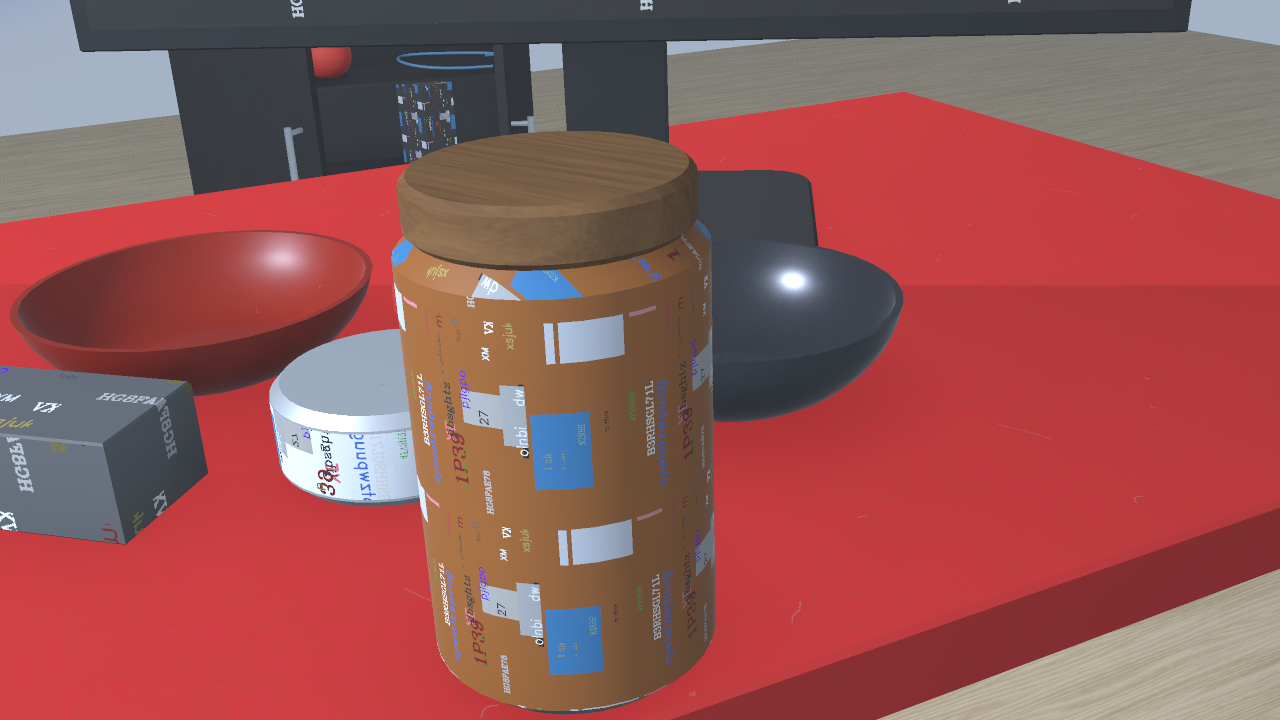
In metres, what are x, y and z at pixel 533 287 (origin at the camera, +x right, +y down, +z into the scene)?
(-0.024, -0.016, 0.280)

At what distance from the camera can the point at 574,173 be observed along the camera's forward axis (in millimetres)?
299

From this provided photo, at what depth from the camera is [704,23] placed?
660 mm

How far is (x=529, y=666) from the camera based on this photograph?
320mm

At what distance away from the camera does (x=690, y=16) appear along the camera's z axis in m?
0.659

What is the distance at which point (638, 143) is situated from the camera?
323 millimetres

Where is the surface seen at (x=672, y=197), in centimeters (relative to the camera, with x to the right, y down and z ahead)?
(0.7, -3.7, 28.9)

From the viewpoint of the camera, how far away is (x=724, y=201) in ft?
2.361

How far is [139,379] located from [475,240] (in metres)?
0.222

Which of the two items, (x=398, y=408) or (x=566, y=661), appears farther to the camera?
(x=398, y=408)

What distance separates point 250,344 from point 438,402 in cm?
21.0

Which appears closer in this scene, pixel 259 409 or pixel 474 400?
pixel 474 400

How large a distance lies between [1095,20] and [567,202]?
1.517 ft

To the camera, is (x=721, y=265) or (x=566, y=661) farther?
(x=721, y=265)

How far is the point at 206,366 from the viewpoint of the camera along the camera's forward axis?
48.3 cm

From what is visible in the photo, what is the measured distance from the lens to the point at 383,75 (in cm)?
213.9

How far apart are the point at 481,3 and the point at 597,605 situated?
17.29 inches
